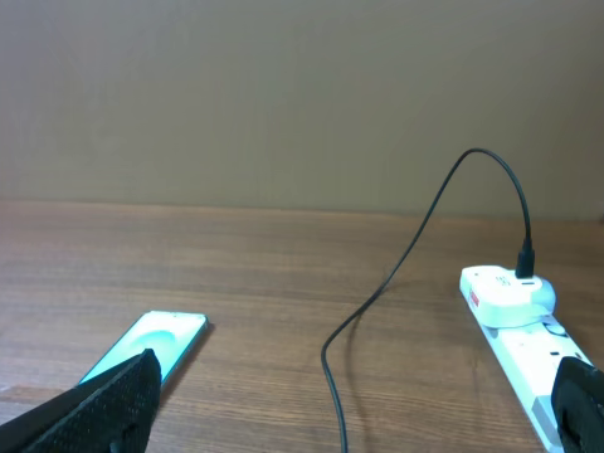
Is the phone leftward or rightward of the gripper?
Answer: left
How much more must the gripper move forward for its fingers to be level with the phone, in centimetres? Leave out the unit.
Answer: 22.5
